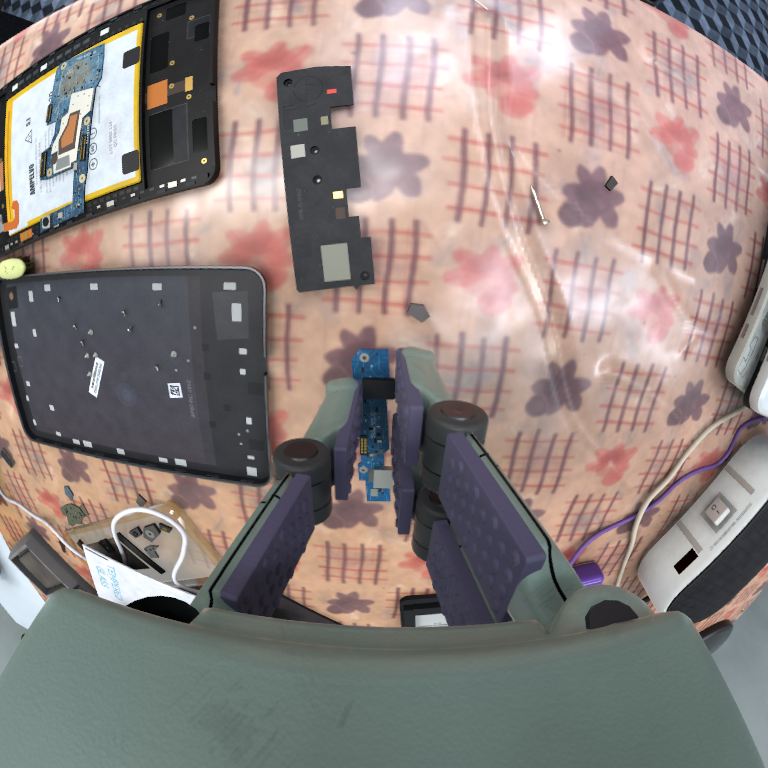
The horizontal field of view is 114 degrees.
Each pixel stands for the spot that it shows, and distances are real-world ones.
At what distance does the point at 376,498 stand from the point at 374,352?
67mm

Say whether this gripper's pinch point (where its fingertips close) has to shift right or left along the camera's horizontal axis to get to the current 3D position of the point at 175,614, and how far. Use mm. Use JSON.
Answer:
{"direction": "left", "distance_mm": 29}

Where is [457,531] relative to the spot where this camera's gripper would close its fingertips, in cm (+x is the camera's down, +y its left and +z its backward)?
(1.8, -1.8, 5.4)

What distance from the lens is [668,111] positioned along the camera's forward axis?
0.13m

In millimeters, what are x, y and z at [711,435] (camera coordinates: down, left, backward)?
(38, -242, -210)

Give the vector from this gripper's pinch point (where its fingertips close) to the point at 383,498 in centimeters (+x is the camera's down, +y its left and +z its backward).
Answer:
(3.7, -0.2, -3.4)

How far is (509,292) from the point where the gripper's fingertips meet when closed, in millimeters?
96

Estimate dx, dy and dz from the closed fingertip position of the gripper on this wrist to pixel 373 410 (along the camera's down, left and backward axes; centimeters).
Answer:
(-0.3, 0.2, -1.7)

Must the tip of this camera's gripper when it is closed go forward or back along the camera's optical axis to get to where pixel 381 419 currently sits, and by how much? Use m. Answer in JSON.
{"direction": "forward", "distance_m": 0.019}

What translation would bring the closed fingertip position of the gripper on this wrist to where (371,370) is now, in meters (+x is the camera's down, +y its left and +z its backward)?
(-0.018, 0.002, -0.011)

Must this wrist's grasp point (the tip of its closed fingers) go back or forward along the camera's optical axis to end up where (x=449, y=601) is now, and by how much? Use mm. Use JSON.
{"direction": "back", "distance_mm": 51}

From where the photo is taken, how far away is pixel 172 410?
0.650 ft

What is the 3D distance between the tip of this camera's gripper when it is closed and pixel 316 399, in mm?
74

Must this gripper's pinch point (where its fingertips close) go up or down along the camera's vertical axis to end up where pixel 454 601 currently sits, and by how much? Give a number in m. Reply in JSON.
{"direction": "down", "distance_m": 0.034}

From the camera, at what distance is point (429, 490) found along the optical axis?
0.10m

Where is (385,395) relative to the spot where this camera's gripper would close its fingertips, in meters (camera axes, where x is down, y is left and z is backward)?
(-0.009, -0.003, -0.011)

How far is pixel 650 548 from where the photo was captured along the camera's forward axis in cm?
24.8

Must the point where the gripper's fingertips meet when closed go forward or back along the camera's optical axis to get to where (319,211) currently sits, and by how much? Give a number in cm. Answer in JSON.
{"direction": "forward", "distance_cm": 2.7}
